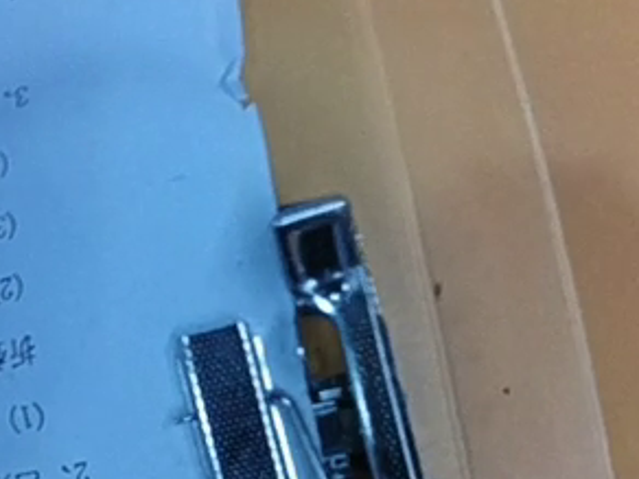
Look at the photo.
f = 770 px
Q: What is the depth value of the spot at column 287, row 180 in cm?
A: In camera coordinates, the spot at column 287, row 180 has a depth of 10.8 centimetres.
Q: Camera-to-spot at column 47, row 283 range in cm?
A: The spot at column 47, row 283 is at a depth of 9.9 centimetres.
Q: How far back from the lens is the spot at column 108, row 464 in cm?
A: Seen from the camera, the spot at column 108, row 464 lies at a depth of 9.3 centimetres.
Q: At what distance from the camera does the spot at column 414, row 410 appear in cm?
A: The distance between the lens and the spot at column 414, row 410 is 10.4 centimetres.
